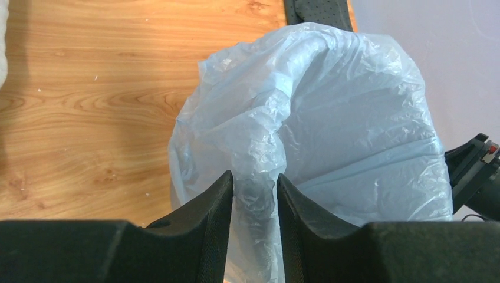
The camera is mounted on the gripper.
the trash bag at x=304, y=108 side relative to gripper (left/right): Right.
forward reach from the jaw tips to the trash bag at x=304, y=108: 15.8 centimeters.
